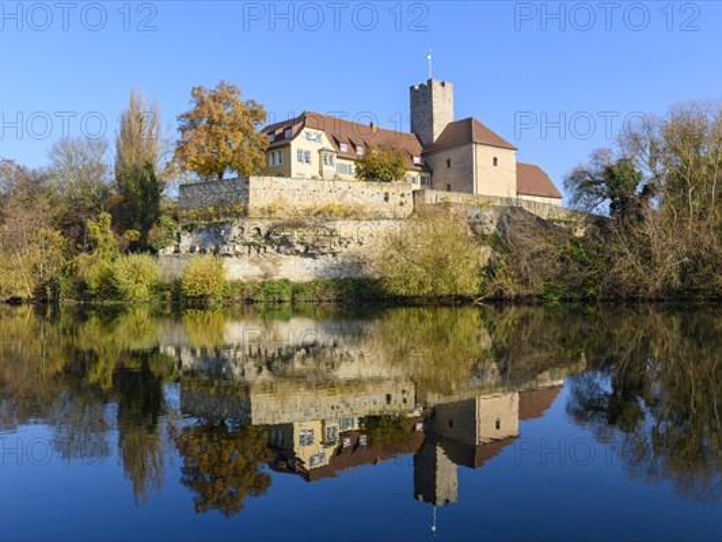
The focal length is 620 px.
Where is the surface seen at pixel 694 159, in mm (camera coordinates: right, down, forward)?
(19862, -6636, 36213)

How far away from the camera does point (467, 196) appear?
4476 centimetres

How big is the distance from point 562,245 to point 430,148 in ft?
61.4

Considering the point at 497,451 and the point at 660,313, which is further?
the point at 660,313

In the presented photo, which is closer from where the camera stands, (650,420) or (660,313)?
(650,420)

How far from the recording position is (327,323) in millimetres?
25792

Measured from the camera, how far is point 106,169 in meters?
54.1

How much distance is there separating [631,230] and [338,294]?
18812 mm

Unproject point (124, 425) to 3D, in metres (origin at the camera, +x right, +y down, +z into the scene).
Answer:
(-3.57, 2.34, 9.39)

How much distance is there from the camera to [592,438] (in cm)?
859

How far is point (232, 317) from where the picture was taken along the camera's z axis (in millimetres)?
30821

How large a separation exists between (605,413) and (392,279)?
28.1m

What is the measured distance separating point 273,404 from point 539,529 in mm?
5841

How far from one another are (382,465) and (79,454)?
4.00 metres

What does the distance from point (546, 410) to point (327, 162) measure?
40.2 m

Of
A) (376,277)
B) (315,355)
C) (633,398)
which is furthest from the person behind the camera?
(376,277)

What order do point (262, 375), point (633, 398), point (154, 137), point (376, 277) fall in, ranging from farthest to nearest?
point (154, 137) > point (376, 277) > point (262, 375) > point (633, 398)

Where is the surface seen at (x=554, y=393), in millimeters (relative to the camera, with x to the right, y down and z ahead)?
(3568, 2252, 11268)

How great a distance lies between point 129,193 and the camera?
4792 centimetres

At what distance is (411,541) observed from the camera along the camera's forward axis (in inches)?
221

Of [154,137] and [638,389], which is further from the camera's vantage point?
[154,137]

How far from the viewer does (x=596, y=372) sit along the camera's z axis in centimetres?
1302

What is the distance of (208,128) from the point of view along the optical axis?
1629 inches
